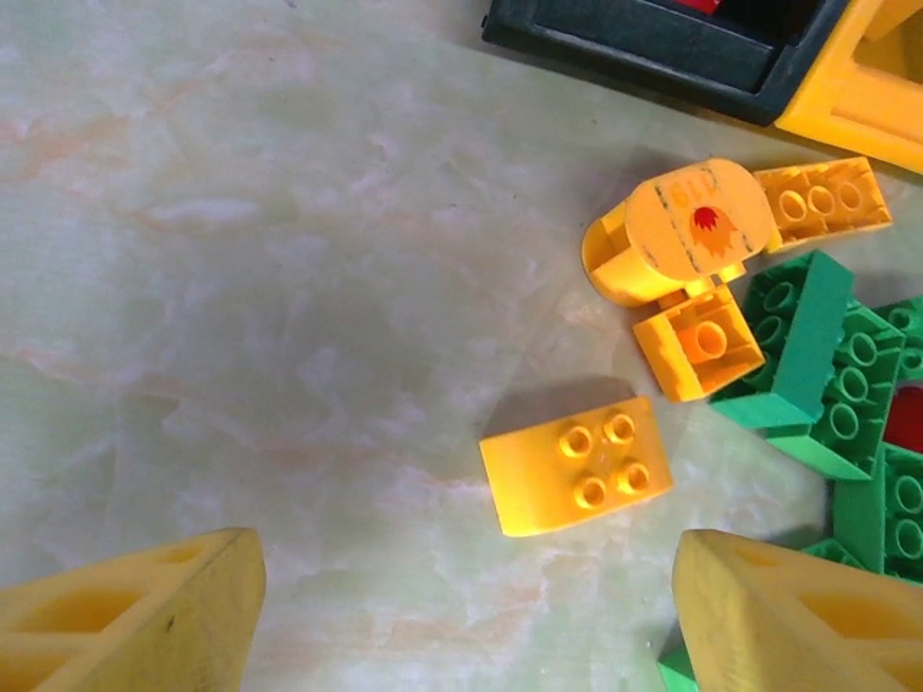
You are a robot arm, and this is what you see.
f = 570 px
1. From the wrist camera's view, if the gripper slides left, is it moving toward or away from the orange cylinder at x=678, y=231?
away from
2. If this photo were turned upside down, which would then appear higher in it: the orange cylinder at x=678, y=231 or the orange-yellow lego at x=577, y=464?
the orange-yellow lego
